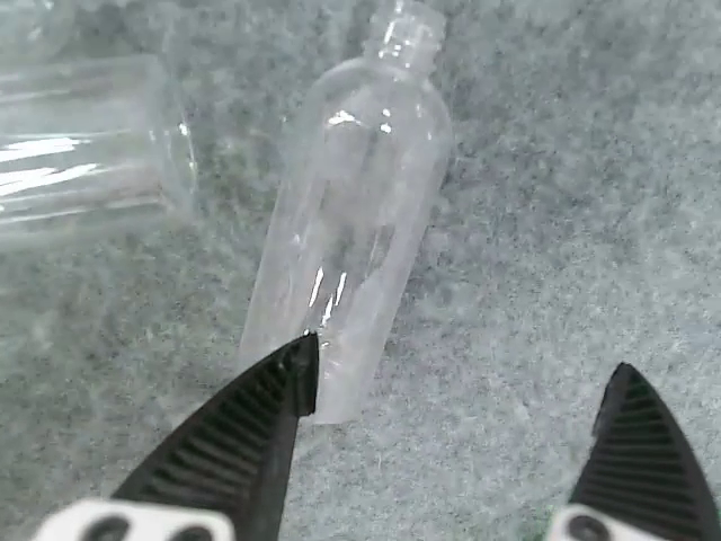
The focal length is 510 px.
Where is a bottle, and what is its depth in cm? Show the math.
Position in the image: (372, 135)
Opposite edges: (282, 183), (422, 231)
Apparent size = √((422 - 282)² + (231 - 183)²) = 148 px
Physical size ≈ 4.9 cm
Depth = focal length × physical size / apparent size = 510 × 4.9 / 148 = 16.9 cm
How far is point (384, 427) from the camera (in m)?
0.195
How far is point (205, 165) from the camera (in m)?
0.154
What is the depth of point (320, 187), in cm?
16.2
